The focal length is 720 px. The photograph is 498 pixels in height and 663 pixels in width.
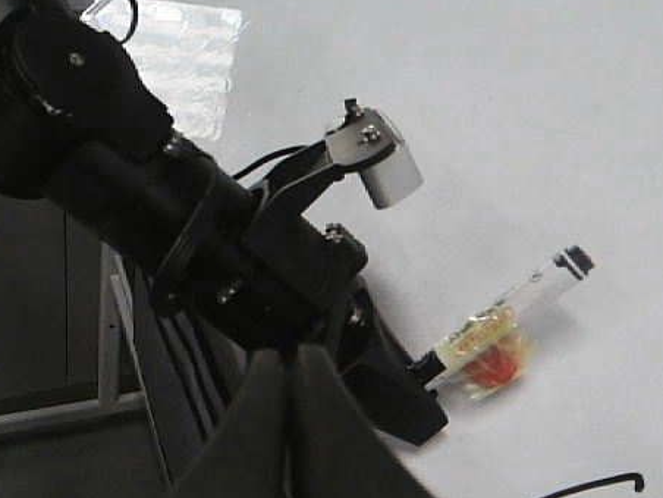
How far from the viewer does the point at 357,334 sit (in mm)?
316

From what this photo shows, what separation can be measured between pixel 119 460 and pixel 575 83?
1245 millimetres

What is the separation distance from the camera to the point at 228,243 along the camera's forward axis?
28.9cm

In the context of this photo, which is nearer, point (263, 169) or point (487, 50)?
point (487, 50)

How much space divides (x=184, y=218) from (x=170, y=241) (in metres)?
0.012

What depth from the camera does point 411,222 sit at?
44.4 centimetres

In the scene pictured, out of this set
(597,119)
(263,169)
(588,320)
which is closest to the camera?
(588,320)

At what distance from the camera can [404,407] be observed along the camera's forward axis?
1.130 ft

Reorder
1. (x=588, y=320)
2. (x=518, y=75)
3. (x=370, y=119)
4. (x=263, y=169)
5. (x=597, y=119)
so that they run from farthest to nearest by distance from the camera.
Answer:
1. (x=263, y=169)
2. (x=518, y=75)
3. (x=597, y=119)
4. (x=588, y=320)
5. (x=370, y=119)

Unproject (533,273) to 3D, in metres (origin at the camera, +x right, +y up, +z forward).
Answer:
(0.100, -0.012, 0.366)

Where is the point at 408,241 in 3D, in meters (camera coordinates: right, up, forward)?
(0.046, 0.005, 0.437)

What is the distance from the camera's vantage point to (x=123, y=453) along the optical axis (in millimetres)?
1436

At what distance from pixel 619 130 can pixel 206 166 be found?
0.240 m

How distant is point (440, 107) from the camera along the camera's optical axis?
48.3 cm

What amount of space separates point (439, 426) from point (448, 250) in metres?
0.103

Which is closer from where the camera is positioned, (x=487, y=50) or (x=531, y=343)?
(x=531, y=343)

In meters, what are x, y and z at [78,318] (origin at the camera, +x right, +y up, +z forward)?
(-0.482, -0.131, 1.356)

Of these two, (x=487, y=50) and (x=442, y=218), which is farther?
(x=487, y=50)

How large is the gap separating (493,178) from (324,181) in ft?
0.529

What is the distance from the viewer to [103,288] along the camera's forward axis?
1.299m

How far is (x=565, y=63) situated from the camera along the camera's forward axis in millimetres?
446

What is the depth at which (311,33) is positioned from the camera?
617 millimetres

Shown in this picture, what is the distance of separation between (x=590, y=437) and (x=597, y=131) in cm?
17.2
